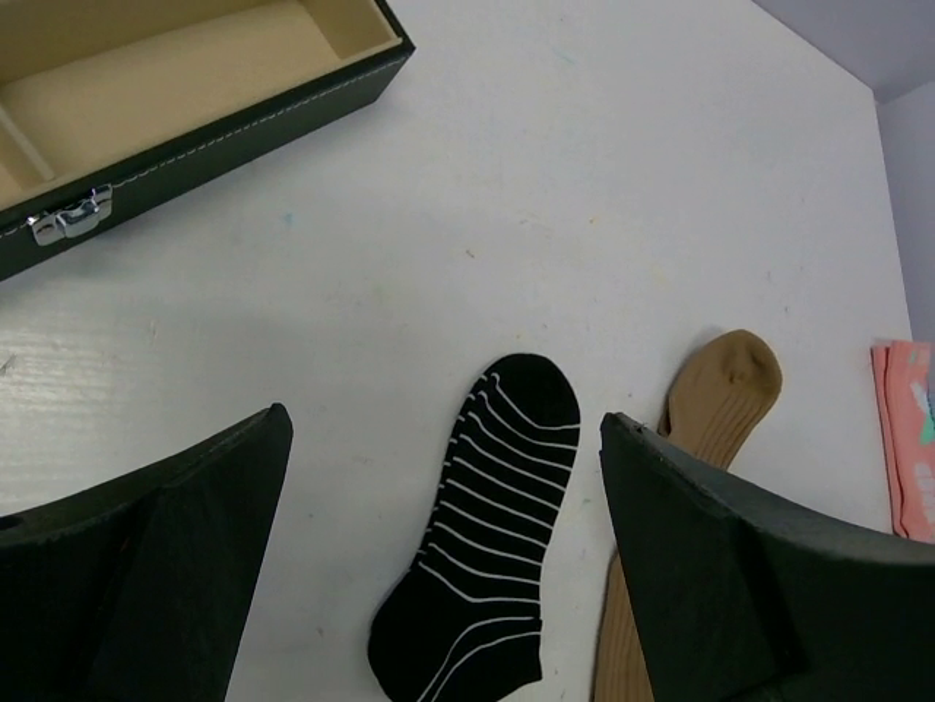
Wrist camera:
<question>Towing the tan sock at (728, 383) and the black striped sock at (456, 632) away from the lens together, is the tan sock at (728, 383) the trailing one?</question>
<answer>No.</answer>
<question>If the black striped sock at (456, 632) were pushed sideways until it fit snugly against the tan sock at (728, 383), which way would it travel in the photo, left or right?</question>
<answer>Right.</answer>
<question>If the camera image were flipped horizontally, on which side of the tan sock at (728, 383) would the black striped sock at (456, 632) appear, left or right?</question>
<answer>Right.</answer>
